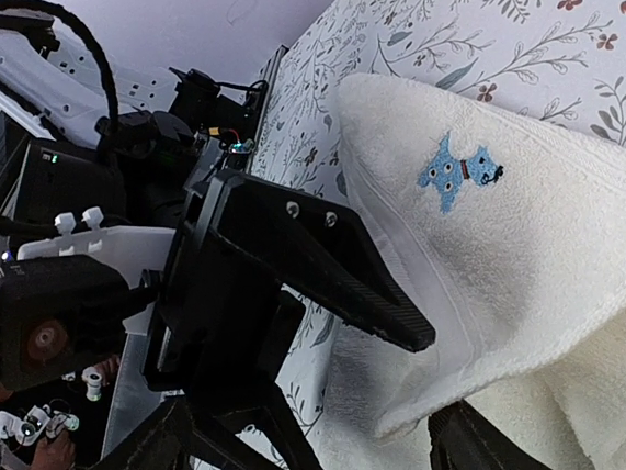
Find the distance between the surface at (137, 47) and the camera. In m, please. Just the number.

0.667

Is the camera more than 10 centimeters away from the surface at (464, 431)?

no

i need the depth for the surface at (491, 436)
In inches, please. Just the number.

2.6

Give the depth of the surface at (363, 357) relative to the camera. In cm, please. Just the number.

18.3

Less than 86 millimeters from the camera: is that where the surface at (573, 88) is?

no

